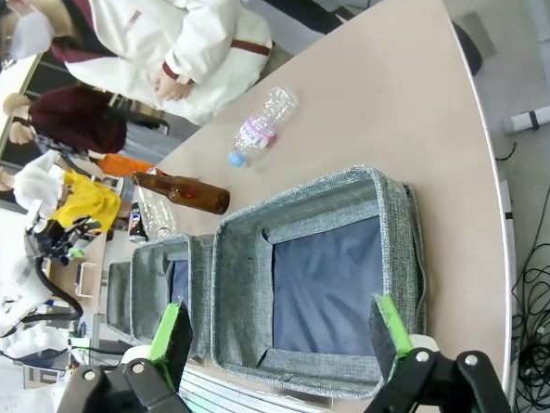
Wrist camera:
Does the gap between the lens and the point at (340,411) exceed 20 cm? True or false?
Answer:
true
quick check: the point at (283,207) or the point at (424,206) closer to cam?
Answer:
The point at (424,206) is closer.
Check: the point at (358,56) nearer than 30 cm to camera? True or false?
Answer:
false
